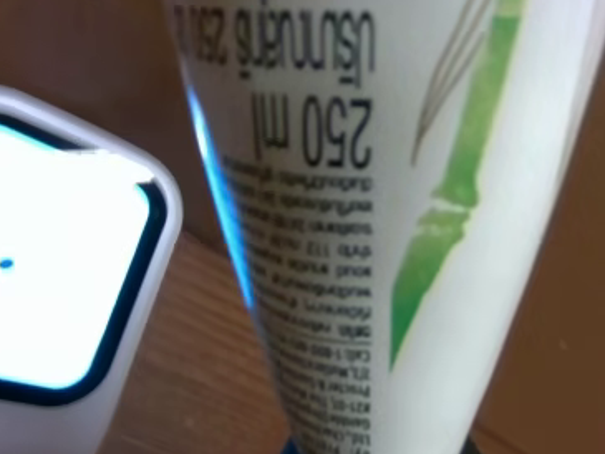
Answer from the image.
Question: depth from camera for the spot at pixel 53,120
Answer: The spot at pixel 53,120 sits about 193 millimeters away.

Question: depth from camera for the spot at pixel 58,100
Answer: The spot at pixel 58,100 sits about 288 millimeters away.

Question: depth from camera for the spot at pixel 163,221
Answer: The spot at pixel 163,221 sits about 211 millimeters away.

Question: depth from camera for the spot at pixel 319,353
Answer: The spot at pixel 319,353 sits about 65 millimeters away.

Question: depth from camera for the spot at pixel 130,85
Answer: The spot at pixel 130,85 sits about 270 millimeters away.

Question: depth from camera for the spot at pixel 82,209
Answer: The spot at pixel 82,209 sits about 197 millimeters away.

